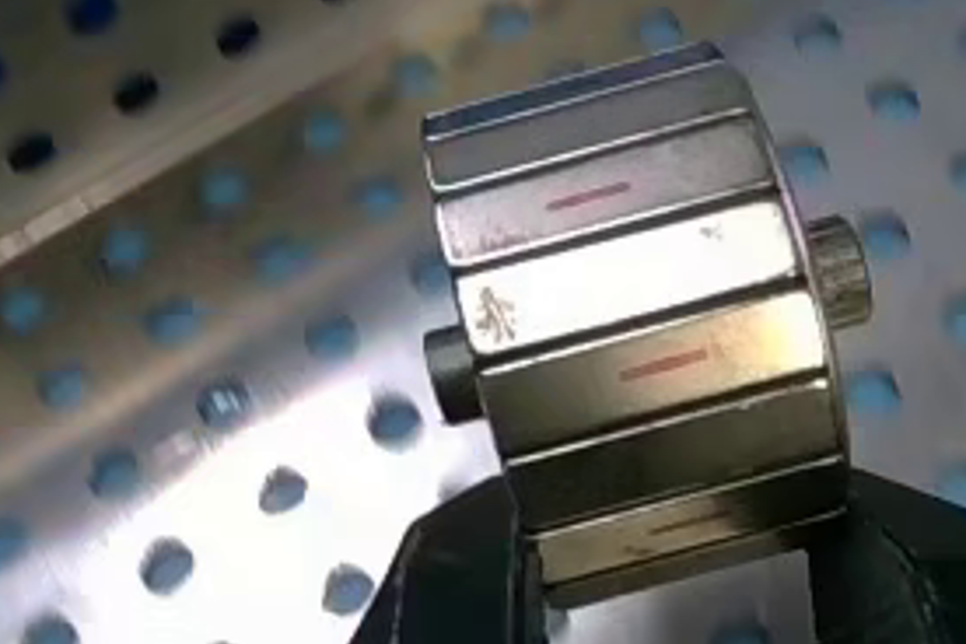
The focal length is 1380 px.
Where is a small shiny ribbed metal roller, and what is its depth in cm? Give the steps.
Position in the image: (649, 292)
Endpoints: (579, 73), (716, 566)
Size in pixels = √((716 - 579)² + (566 - 73)²) = 512 px
Physical size ≈ 3.7 cm
Depth = focal length × physical size / size in pixels = 1380 × 3.7 / 512 = 10.0 cm
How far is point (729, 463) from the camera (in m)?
0.09
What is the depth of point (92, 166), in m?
0.18
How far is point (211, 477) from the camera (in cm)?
15.7
